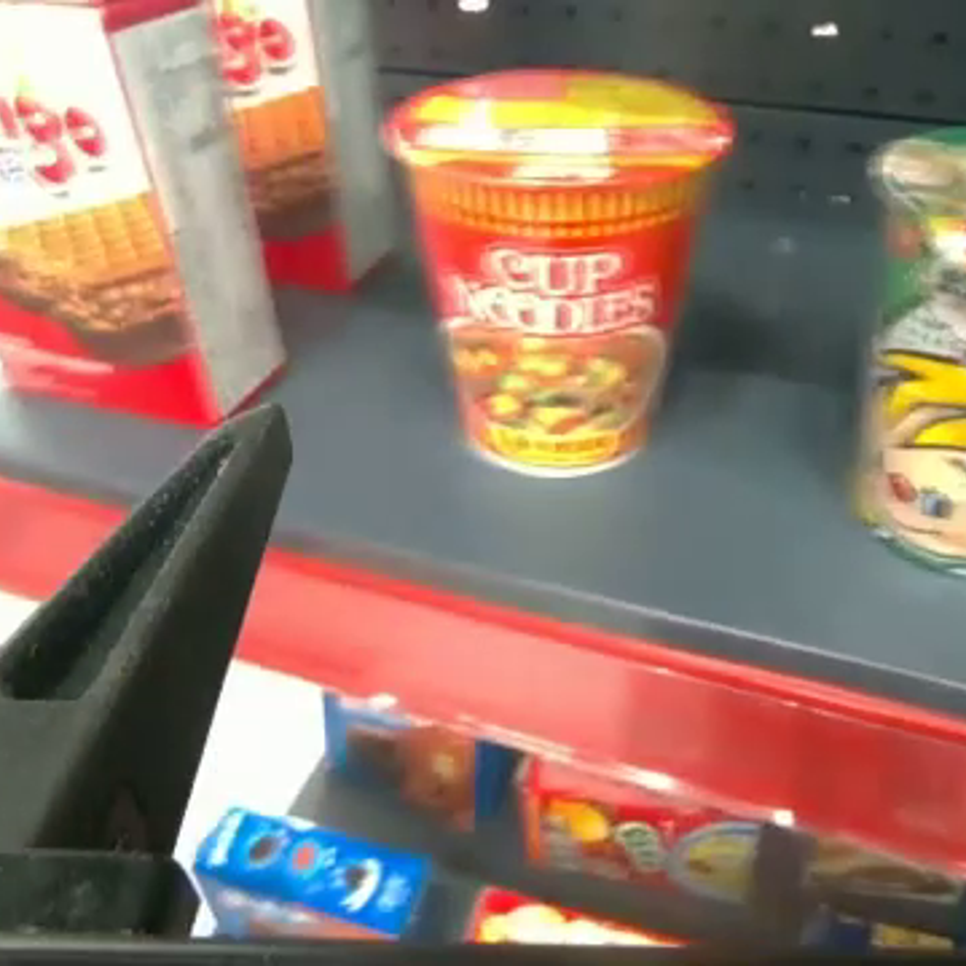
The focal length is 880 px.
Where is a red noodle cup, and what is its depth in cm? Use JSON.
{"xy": [556, 159], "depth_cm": 22.1}
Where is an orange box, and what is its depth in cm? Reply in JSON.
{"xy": [296, 41], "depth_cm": 31.3}
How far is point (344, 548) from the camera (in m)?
0.26
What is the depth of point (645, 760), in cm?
24.7
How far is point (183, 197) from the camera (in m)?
0.26
